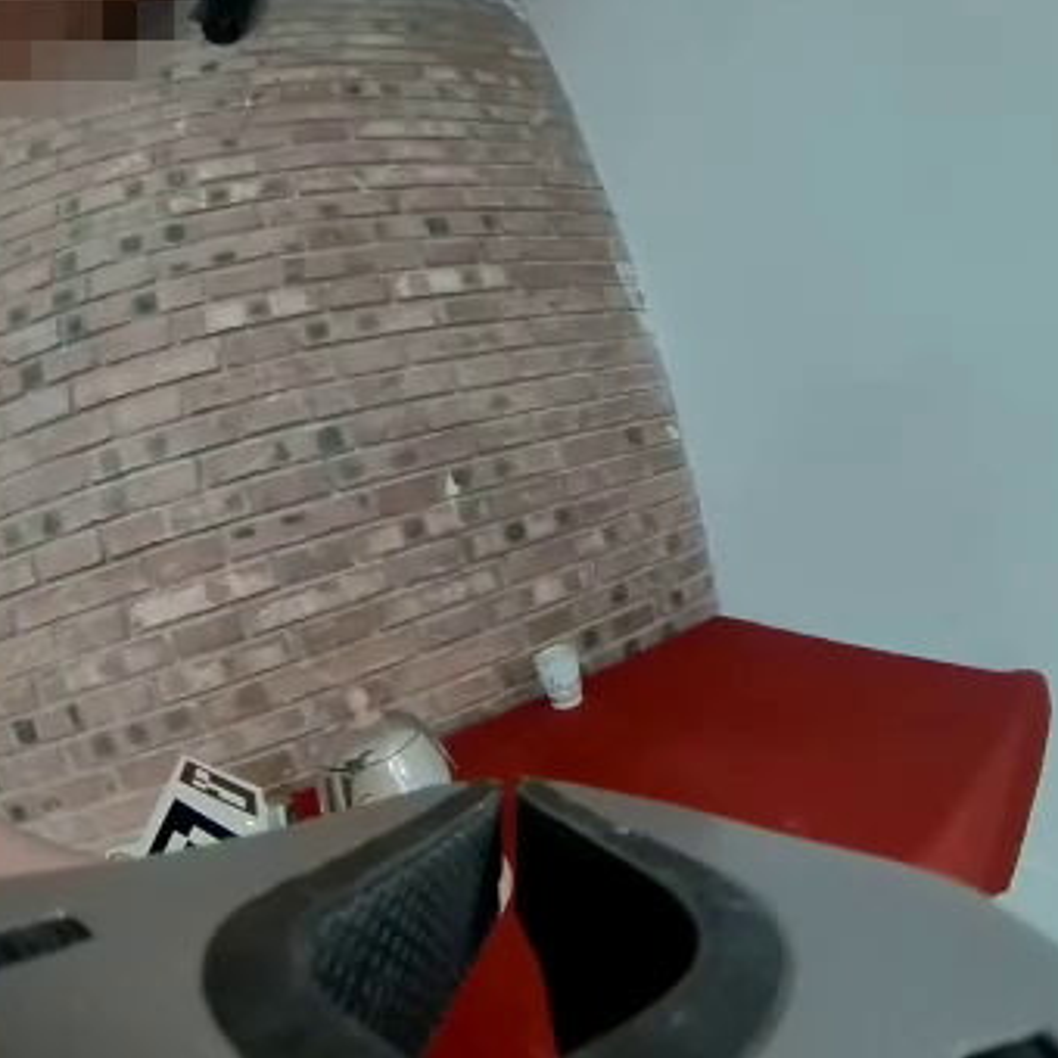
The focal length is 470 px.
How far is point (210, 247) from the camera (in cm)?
61.5
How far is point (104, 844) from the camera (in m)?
0.56
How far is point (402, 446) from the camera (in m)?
0.75
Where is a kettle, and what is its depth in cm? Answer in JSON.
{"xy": [387, 757], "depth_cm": 36.6}
